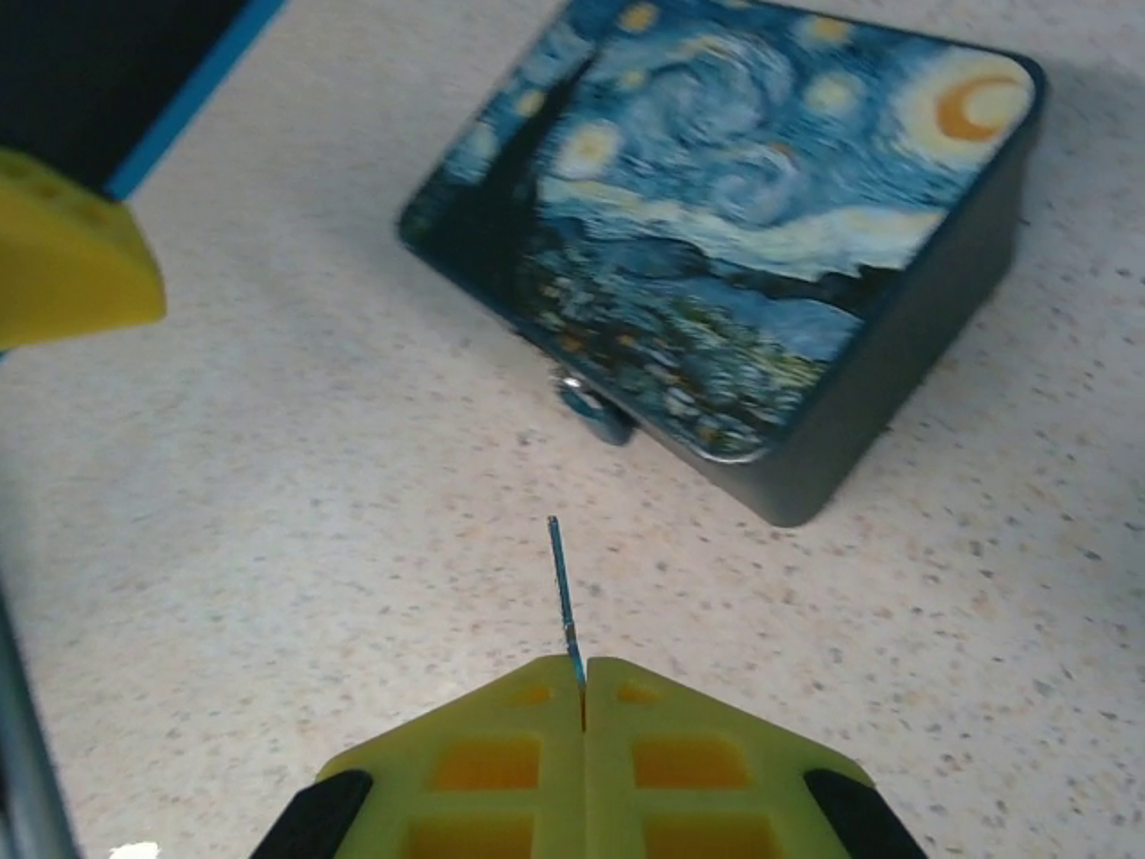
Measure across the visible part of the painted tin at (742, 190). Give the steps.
Real span ≈ 18.2 cm
Edges: (542, 33), (944, 349)
Span in the image = √((944 − 542)² + (349 − 33)²) = 511 px
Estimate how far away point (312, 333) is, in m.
0.382
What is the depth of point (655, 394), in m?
0.186
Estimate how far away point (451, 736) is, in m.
0.072
